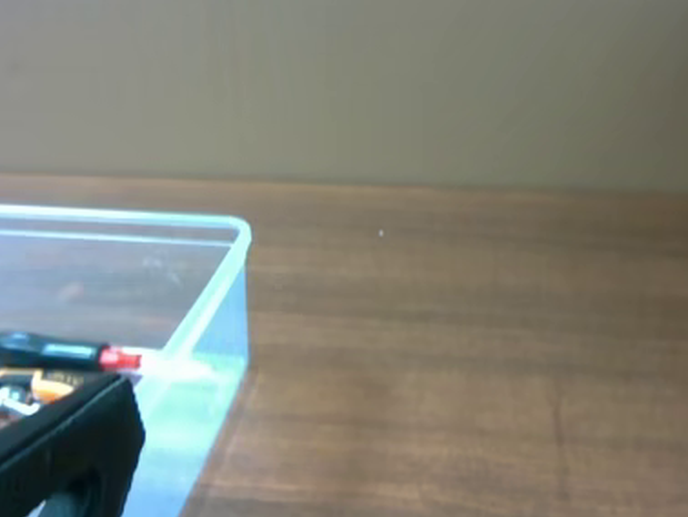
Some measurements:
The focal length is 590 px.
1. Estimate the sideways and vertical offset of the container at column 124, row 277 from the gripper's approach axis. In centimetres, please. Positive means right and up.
[-18.7, -12.7]
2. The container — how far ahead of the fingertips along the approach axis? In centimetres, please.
23.2
